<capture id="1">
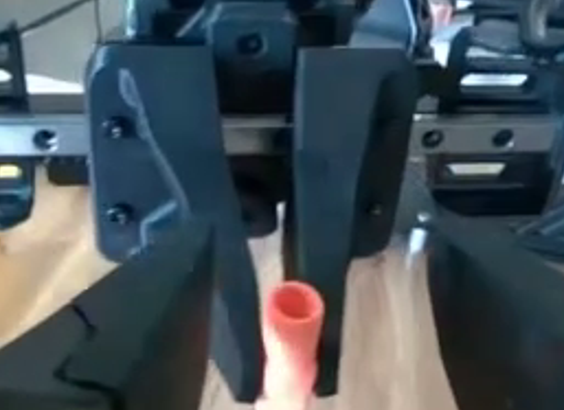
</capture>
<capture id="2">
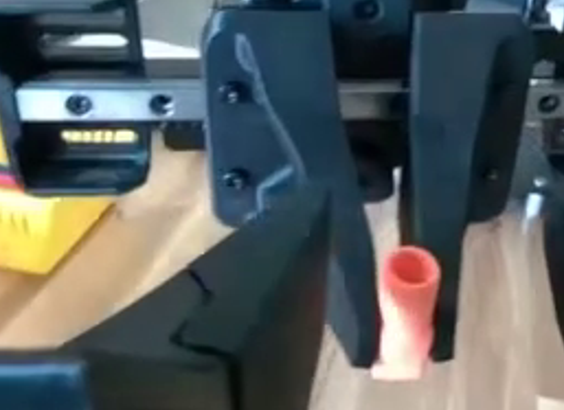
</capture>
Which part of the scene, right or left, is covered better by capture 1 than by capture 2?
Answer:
right
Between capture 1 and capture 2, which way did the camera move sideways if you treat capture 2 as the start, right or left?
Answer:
right
